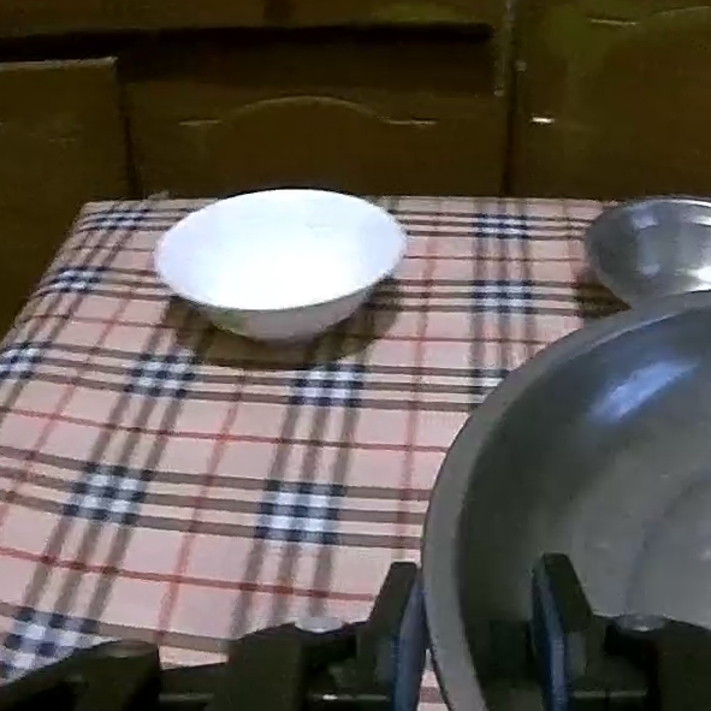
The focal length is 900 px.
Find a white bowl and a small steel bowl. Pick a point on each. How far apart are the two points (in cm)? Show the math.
White bowl: at (283, 261), depth ≈ 57.9 cm
Small steel bowl: at (670, 246), depth ≈ 59.6 cm
Difference across the image ≈ 25.9 cm
Depth difference = 59.6 - 57.9 = 1.7 cm
Straight-line distance = √(difference across the image² + depth difference²) = √(25.9² + 1.7²) = 26.0 cm
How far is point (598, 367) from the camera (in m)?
0.215
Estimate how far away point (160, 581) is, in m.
0.385
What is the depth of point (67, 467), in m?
0.436
